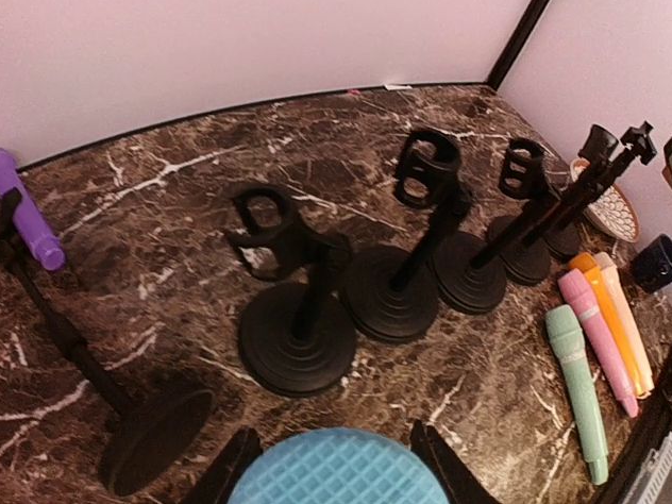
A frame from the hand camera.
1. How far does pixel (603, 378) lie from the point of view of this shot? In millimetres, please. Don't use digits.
three hundred ninety-six millimetres
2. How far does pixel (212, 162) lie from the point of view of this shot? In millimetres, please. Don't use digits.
four hundred thirty-two millimetres
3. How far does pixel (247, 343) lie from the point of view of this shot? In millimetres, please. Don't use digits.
three hundred nine millimetres
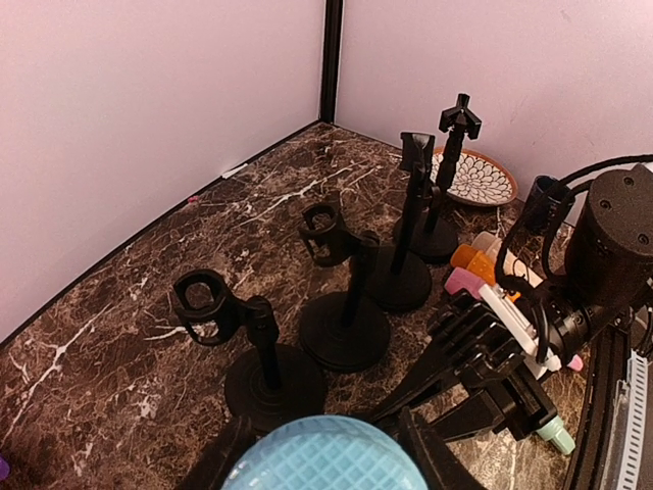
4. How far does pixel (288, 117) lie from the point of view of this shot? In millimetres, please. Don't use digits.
seven hundred ninety-three millimetres
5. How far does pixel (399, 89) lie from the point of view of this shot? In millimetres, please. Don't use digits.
seven hundred fifty-seven millimetres
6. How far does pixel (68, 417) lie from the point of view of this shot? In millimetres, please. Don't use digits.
three hundred eleven millimetres
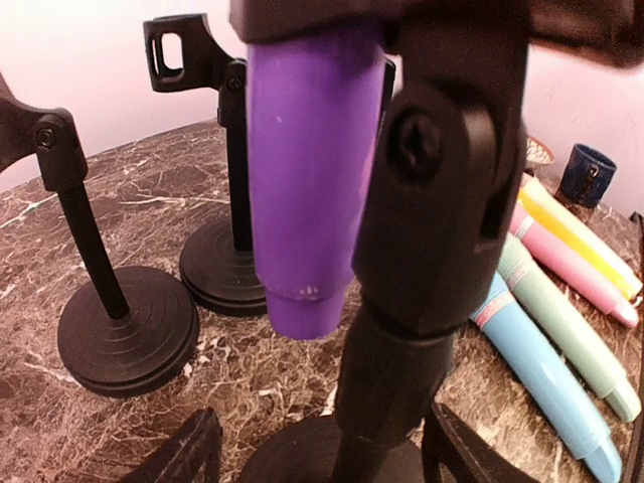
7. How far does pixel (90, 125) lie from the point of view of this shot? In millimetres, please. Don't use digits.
four hundred thirty-five millimetres
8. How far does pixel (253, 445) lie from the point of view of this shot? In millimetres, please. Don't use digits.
one hundred seventy-six millimetres
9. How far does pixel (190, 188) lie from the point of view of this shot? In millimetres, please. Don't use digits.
three hundred seventy-nine millimetres
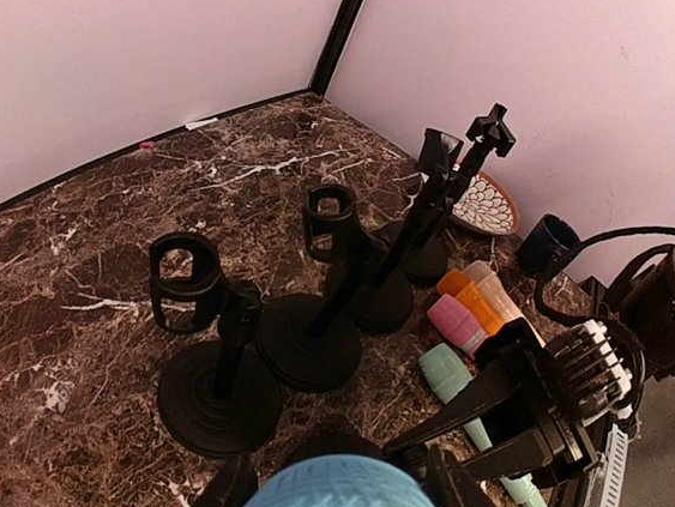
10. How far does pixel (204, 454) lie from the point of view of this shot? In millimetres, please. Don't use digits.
three hundred one millimetres
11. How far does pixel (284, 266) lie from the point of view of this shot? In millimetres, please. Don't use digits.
four hundred seventy-nine millimetres
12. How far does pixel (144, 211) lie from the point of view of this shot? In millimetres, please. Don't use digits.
four hundred fifty-eight millimetres
